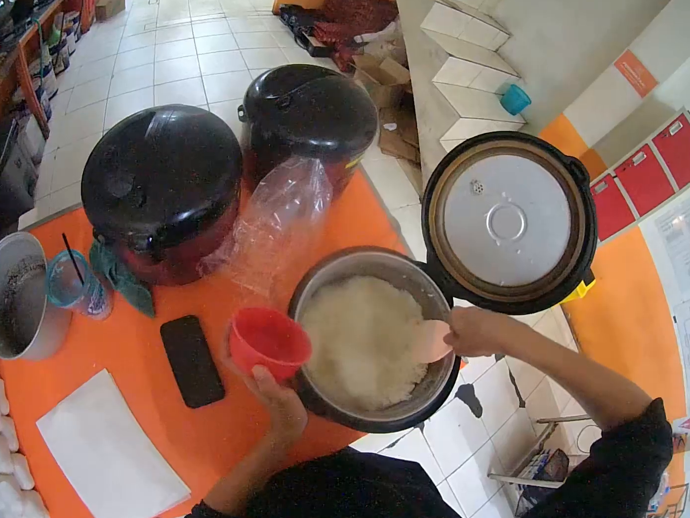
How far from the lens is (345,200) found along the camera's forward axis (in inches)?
22.84

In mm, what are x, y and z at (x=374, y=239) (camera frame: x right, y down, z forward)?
(61, -40, 627)

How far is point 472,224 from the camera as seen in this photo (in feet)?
1.36

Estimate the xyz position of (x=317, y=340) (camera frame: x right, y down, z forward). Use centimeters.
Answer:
(-3.9, 11.2, 40.8)

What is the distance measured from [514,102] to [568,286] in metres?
2.08

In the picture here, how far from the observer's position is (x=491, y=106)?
1798 millimetres

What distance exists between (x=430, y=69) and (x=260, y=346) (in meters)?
1.82

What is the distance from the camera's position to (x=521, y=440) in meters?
1.46

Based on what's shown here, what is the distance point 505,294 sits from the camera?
0.42m

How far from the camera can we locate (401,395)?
0.40 m

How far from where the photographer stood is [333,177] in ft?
1.75

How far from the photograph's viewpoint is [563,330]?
2.02m

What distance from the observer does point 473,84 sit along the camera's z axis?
168.6 cm

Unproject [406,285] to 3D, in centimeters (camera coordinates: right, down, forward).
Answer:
(9.6, 4.1, 47.0)
